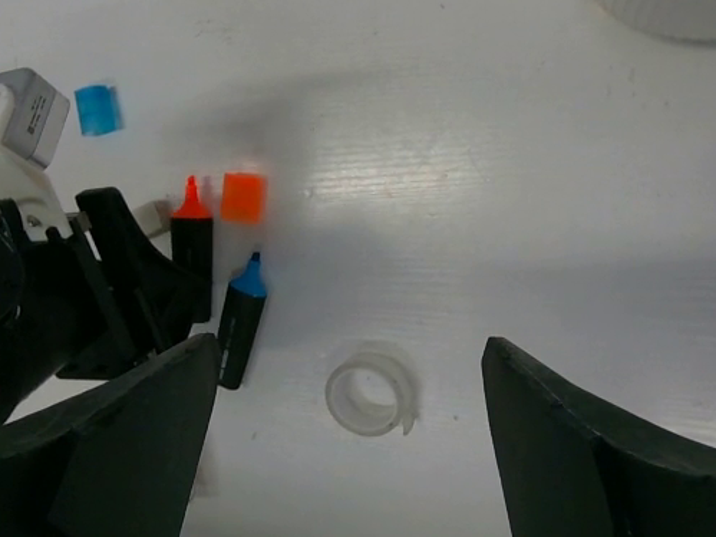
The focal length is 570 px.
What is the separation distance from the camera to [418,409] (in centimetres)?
35.2

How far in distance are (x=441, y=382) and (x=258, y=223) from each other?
15.6cm

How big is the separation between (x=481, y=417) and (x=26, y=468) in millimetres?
300

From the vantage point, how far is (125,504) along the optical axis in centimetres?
9.7

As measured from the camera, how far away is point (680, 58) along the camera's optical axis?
0.28 m

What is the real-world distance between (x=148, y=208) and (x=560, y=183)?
0.27 m

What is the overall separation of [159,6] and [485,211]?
25.5 cm

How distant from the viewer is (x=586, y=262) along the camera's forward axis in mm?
307

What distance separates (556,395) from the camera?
10.0cm

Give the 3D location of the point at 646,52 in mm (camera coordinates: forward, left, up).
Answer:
(284, -148, 111)

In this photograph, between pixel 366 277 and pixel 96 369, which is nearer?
pixel 96 369

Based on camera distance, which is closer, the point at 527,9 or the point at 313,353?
the point at 527,9

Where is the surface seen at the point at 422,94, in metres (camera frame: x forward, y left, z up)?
(0.326, -0.037, 0.101)

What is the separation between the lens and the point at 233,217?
0.37 m

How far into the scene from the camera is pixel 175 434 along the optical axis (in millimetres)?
120

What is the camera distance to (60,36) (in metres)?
0.41

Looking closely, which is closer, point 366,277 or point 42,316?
point 42,316
